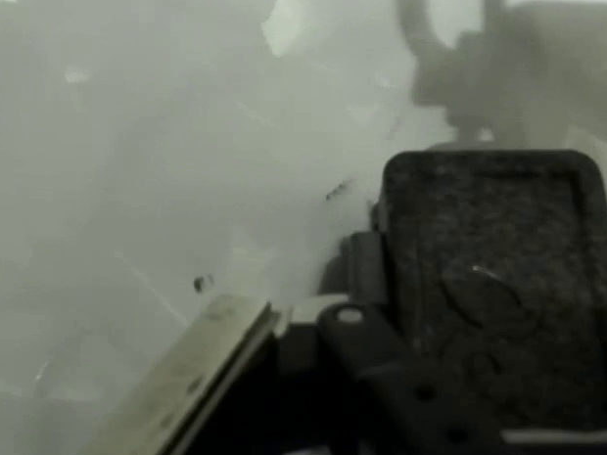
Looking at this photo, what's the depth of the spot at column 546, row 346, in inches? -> Somewhere near 5.3 inches.
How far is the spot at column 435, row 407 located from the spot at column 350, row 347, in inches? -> Estimated: 0.9 inches.
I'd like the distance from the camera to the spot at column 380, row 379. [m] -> It's roughly 0.099 meters from the lens.
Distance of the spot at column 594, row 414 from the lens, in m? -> Approximately 0.130 meters.
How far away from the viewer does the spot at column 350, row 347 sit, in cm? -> Maybe 11.3 centimeters.
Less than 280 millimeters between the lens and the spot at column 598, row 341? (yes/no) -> yes
